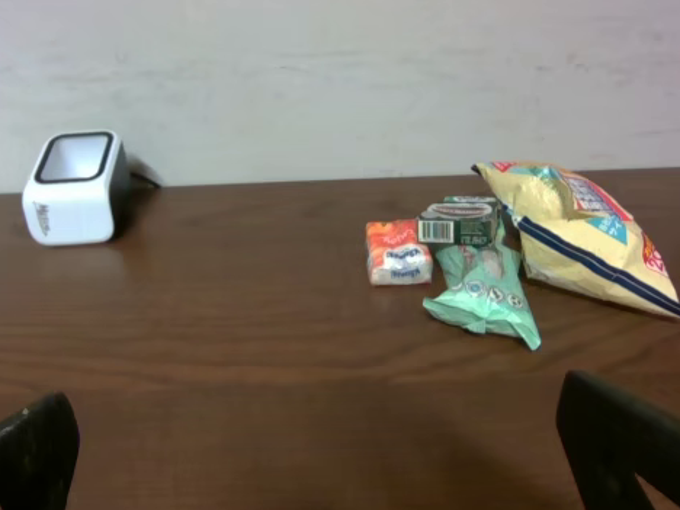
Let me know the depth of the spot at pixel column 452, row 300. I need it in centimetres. About 35.2 centimetres.
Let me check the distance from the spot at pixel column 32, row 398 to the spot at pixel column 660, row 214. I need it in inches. About 24.4 inches.
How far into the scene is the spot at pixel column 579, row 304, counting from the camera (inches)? About 15.7 inches.
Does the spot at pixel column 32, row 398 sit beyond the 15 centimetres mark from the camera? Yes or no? Yes.
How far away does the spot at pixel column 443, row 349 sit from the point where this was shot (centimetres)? About 35.2 centimetres.
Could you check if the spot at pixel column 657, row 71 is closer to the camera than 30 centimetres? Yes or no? No.
